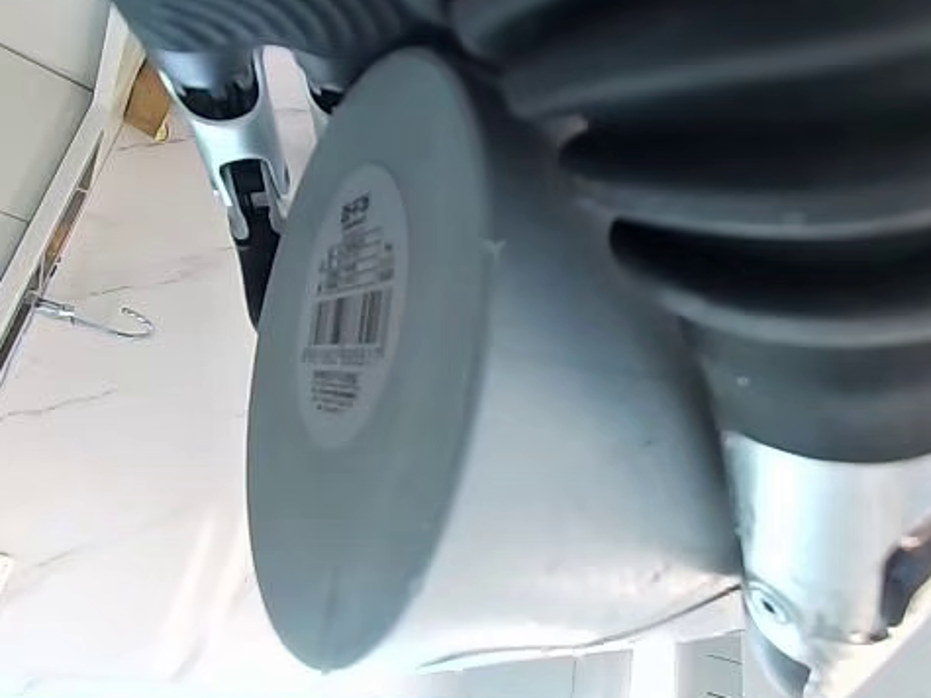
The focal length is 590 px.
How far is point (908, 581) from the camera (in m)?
0.08
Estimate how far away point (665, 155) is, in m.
0.06
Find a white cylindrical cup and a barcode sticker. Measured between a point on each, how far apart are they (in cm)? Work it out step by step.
White cylindrical cup: at (536, 461), depth ≈ 6.8 cm
Barcode sticker: at (343, 302), depth ≈ 8.9 cm
Offset in the image plane ≈ 3.3 cm
Depth offset = 8.9 - 6.8 = 2.1 cm
Total distance = √(offset in the image plane² + depth offset²) = √(3.3² + 2.1²) = 3.9 cm
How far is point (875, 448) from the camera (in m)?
0.07
